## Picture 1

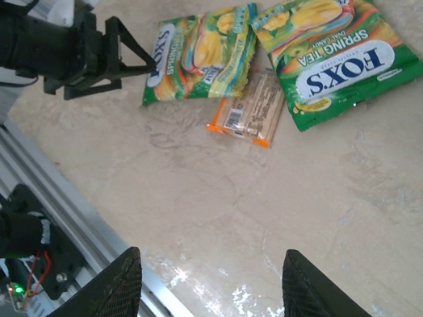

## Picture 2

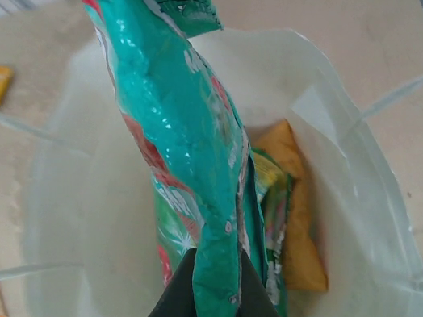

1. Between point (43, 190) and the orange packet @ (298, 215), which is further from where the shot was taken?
the orange packet @ (298, 215)
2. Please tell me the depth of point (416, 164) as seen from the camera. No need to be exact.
38 centimetres
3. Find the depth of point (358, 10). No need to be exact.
43 centimetres
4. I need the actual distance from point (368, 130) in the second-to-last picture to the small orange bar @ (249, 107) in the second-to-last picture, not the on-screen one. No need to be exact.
13 centimetres
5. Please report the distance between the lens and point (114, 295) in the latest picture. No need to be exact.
22 centimetres
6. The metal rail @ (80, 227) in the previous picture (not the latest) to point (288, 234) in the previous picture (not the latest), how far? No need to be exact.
29 centimetres
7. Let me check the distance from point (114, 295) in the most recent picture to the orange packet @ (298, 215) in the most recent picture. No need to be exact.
16 centimetres
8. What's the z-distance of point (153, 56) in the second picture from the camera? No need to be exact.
6 centimetres
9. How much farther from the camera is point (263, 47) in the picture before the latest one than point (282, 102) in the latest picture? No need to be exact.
14 centimetres
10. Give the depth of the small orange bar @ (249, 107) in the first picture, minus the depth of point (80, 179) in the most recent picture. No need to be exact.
16 centimetres
